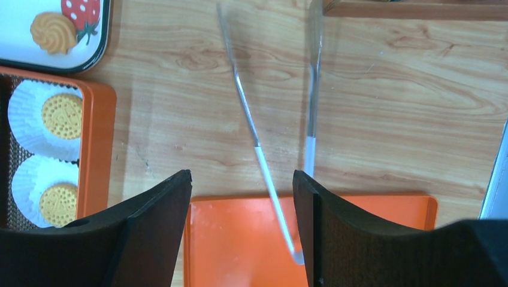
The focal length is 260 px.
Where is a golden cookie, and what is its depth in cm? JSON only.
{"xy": [51, 28], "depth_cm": 26.2}
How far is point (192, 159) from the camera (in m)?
0.305
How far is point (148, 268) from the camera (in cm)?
8.8
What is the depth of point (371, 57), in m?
0.303
